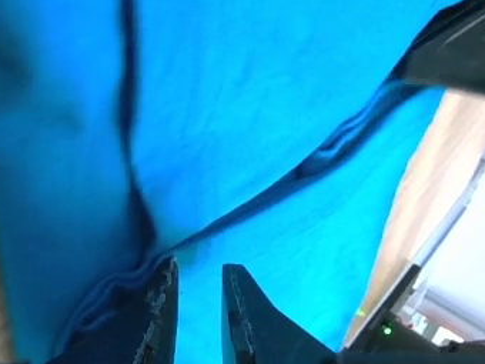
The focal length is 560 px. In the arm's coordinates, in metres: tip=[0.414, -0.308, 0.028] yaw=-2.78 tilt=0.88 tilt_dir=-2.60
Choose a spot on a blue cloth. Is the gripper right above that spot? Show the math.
Blue cloth: pixel (197, 17)
Going straight down, the gripper lands at: (180, 252)
Offset right in the image: about 0.008 m
Offset up in the image: about 0.063 m
Image right, in the arm's axes = (cos(yaw), sin(yaw)) = (cos(-2.78), sin(-2.78)) = (-0.935, -0.354)
Image up, in the arm's axes = (-sin(yaw), cos(yaw)) = (0.354, -0.935)
Move = offset right * image right + offset up * image up = 0.008 * (-0.935, -0.354) + 0.063 * (0.354, -0.935) = (0.015, -0.062) m
New position = tip + move = (0.414, -0.308) + (0.015, -0.062) = (0.429, -0.370) m
Distance to move = sqrt(0.015^2 + (-0.062)^2) = 0.064 m
Lined up (within 0.02 m)? 0.064 >= 0.02, so no
